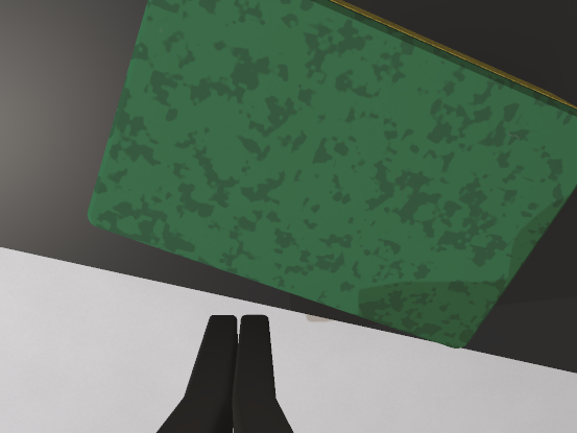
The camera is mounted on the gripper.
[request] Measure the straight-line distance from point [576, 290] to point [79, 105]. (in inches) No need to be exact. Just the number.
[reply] 5
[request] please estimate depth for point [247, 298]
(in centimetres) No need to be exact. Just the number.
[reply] 15
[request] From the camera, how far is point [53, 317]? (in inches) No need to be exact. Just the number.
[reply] 6
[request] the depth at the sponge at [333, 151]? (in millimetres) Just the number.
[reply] 104
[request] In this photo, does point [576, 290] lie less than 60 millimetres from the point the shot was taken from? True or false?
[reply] False.
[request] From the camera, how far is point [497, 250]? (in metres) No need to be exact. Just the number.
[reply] 0.11
